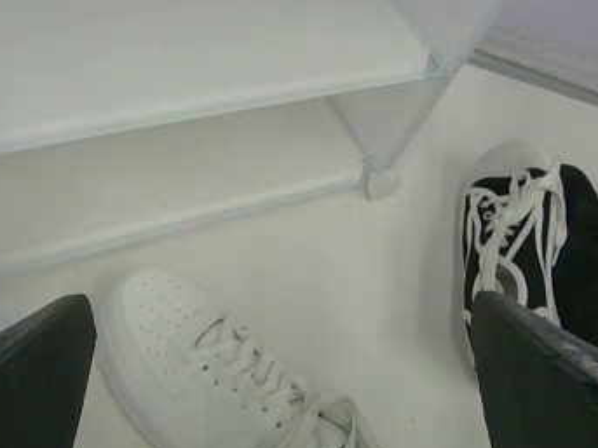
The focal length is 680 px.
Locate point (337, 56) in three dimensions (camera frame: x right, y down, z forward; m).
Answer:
(0.029, -0.127, 0.517)

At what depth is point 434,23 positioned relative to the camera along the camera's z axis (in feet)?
1.793

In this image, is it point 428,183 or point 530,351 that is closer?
point 530,351

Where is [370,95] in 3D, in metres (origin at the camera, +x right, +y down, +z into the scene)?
(0.067, -0.121, 0.636)

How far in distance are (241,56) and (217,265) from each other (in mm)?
178

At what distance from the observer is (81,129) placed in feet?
1.331

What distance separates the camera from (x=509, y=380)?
123 mm

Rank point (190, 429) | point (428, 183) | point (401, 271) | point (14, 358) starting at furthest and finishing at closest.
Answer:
point (428, 183)
point (401, 271)
point (190, 429)
point (14, 358)

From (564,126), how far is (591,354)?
2.545 ft

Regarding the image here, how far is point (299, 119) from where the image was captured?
2.199ft

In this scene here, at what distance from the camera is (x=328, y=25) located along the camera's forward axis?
1.753 feet

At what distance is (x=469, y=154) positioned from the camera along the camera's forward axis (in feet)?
2.425

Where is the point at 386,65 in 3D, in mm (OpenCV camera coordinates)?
(68, -124, 530)

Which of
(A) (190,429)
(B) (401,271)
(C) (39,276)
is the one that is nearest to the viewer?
(A) (190,429)

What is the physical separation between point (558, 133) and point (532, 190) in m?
0.238

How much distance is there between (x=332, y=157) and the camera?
0.660 m

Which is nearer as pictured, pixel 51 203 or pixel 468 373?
pixel 51 203

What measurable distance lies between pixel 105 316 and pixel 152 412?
0.076 m

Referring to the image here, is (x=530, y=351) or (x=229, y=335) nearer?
(x=530, y=351)

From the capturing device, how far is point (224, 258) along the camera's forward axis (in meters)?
0.573

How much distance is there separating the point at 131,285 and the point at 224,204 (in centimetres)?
13.5

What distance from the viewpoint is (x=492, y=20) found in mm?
508

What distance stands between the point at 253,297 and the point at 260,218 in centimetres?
7.7
